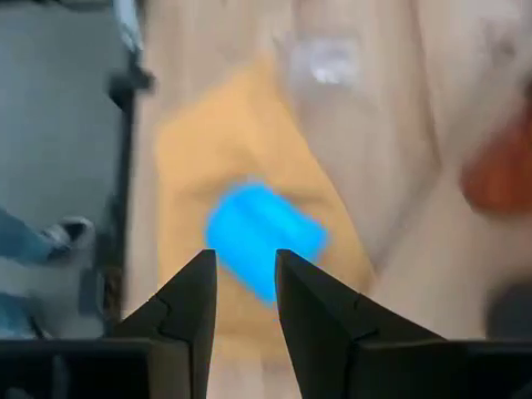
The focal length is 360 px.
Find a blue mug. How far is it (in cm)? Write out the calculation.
Position in the image: (265, 235)
Endpoints: (232, 270), (291, 202)
Size in pixels = sqrt((291 - 232)**2 + (270 - 202)**2) = 90 px
Physical size ~ 7.8 cm
Depth = focal length * physical size / size in pixels = 360 * 7.8 / 90 = 31.2 cm
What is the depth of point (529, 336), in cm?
24.7
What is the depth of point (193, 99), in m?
0.441
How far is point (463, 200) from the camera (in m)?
0.312
